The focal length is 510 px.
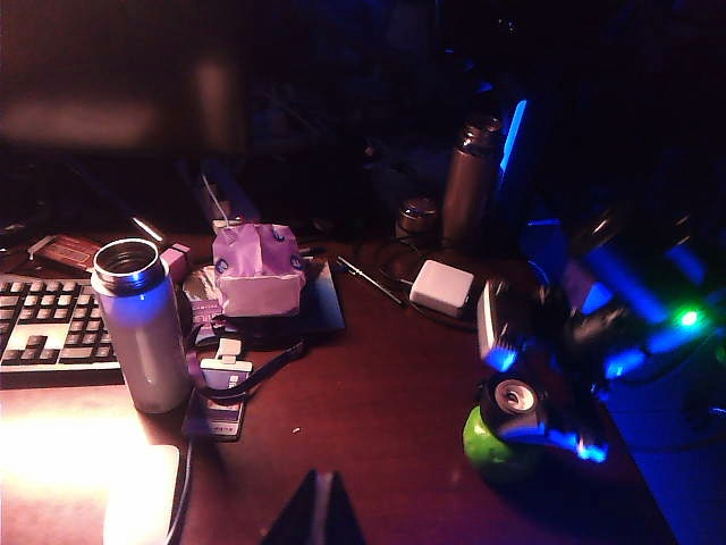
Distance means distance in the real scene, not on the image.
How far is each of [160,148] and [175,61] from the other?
131 millimetres

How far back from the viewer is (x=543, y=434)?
0.455 meters

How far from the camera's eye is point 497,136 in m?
0.757

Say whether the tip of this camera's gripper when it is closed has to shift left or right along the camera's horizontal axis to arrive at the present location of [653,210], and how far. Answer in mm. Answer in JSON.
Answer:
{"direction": "right", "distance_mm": 213}

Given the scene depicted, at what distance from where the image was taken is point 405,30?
1.240 meters

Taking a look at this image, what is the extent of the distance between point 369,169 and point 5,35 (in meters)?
0.540

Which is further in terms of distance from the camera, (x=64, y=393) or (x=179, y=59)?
(x=179, y=59)

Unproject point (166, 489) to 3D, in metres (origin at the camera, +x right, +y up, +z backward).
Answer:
(-0.200, -0.209, -0.500)

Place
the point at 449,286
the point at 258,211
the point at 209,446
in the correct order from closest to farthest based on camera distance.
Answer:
the point at 209,446
the point at 449,286
the point at 258,211

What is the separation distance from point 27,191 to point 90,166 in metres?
0.106

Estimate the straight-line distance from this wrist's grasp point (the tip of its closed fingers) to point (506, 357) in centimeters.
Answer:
32.6

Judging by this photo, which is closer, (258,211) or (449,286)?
(449,286)

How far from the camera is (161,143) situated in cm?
75.2

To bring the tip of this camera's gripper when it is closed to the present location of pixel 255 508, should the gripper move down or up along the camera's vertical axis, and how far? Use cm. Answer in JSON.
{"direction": "down", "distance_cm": 19.2}

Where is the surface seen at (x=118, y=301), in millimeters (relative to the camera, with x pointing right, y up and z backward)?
(-228, -25, -464)

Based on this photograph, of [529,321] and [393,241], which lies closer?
[529,321]

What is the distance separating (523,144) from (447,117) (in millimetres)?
163

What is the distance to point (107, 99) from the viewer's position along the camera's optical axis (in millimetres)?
709

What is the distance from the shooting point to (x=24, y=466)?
1.702 feet

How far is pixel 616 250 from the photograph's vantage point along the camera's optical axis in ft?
1.219

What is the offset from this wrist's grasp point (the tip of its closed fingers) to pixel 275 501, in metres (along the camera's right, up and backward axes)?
(-0.088, -0.188, -0.420)

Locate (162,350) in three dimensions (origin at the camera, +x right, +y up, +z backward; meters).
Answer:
(-0.212, -0.077, -0.523)

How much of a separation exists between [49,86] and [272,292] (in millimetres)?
414

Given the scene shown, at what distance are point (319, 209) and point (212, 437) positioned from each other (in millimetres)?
439

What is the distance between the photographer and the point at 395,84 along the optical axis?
108.5 cm

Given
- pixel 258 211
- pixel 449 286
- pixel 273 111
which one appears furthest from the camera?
pixel 273 111

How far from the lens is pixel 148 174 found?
893mm
